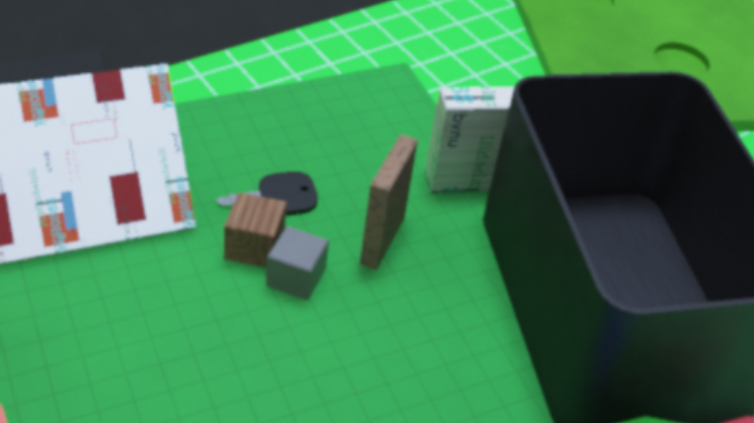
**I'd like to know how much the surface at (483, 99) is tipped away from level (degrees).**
2

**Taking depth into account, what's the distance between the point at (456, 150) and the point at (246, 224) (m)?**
0.107

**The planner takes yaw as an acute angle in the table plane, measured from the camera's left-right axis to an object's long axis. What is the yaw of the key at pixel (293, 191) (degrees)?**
17

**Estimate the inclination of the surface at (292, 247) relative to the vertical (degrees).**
90

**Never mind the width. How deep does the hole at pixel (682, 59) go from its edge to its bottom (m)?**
0.005

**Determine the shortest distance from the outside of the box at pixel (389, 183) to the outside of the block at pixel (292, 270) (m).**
0.015

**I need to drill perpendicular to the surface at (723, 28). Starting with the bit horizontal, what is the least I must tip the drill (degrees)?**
90

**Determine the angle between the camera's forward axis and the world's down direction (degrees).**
45

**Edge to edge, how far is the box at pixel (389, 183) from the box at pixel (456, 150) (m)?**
0.023

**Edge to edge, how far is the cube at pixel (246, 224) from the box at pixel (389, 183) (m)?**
0.037

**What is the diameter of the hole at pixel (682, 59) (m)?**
0.034

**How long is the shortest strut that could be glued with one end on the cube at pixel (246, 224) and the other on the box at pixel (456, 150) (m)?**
0.077

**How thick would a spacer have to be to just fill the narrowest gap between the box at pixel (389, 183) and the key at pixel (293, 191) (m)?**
0.032

